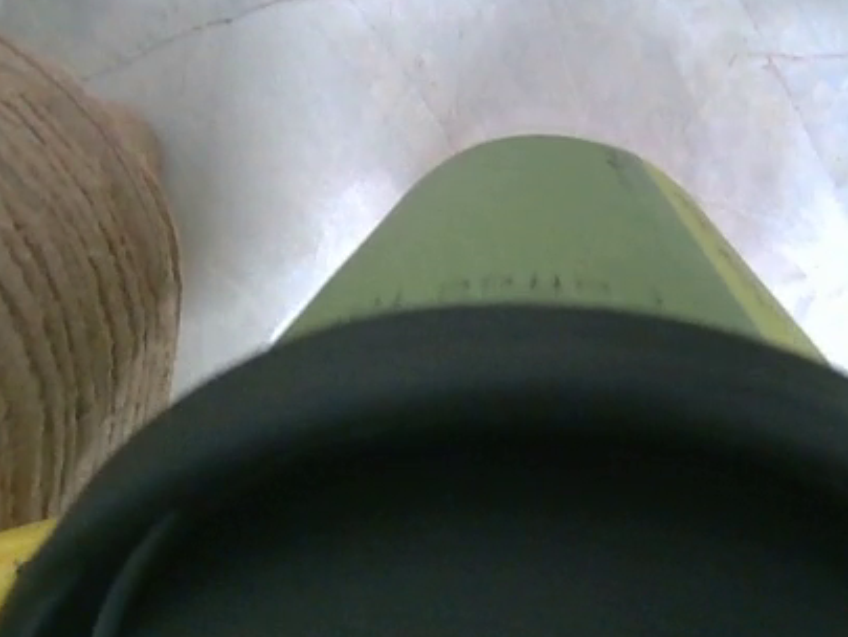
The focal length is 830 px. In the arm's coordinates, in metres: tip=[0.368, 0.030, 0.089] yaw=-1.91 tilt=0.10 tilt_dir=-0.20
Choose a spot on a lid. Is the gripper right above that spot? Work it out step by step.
Lid: at (547, 579)
Spot straight below the gripper: (531, 285)
Error right in the image ≈ 0.002 m
Error up in the image ≈ 0.027 m (measured parallel to the ground, though from here the point appears below the landing spot)
Image right, in the arm's axes = (cos(yaw), sin(yaw)) = (cos(-1.91), sin(-1.91)) = (-0.333, -0.943)
Image up, in the arm's axes = (-sin(yaw), cos(yaw)) = (0.943, -0.333)
Move = error right × image right + error up × image up = 0.002 × (-0.333, -0.943) + 0.027 × (0.943, -0.333) = (0.025, -0.011) m
Goal = tip + move = (0.368, 0.030) + (0.025, -0.011) = (0.393, 0.019) m
Length of the move = √(0.025² + (-0.011)²) = 0.027 m
Lined up (within 0.02 m)? 0.027 ≥ 0.02, so no
